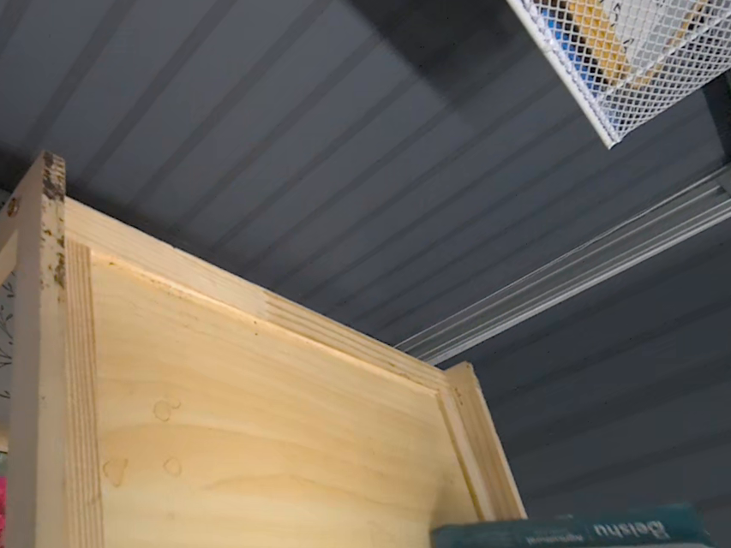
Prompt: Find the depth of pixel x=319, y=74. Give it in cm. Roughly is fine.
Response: Around 48 cm

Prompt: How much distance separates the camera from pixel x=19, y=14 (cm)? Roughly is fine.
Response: Around 35 cm

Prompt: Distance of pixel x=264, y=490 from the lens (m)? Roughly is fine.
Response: Around 0.20 m

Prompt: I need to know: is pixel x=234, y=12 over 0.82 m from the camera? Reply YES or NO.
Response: NO

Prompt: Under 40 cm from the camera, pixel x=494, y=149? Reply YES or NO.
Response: NO

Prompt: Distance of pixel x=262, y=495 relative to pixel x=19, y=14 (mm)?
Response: Around 337 mm

